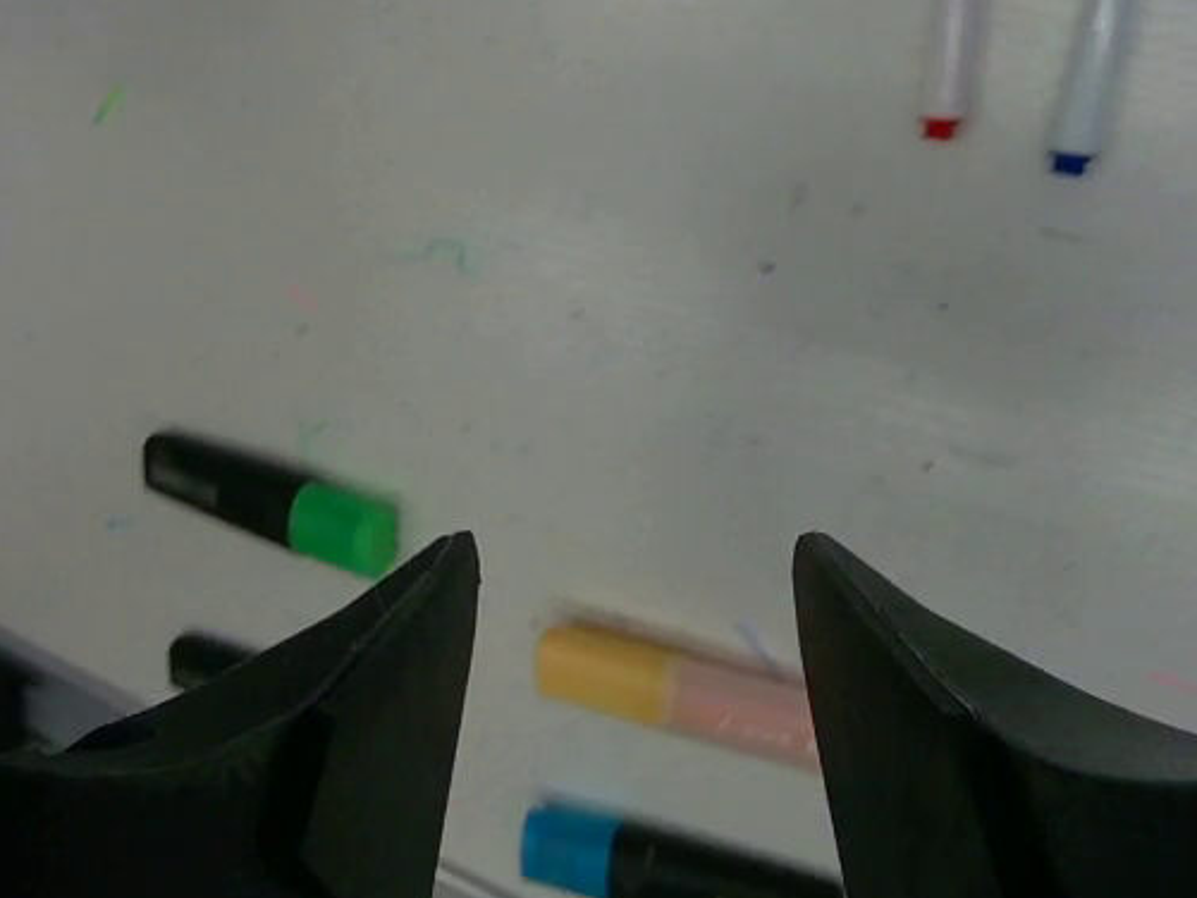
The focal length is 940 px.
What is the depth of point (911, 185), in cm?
22.8
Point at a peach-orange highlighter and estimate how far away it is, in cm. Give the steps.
Location: (672, 681)
Endpoints: (672, 730), (693, 654)
Apparent size = √((693 - 672)² + (730 - 654)²) = 79 px
Actual size ≈ 2.3 cm
Distance from the camera = focal length × actual size / apparent size = 940 × 2.3 / 79 = 27.4 cm
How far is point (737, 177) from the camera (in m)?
0.24
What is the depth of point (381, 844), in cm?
9.3
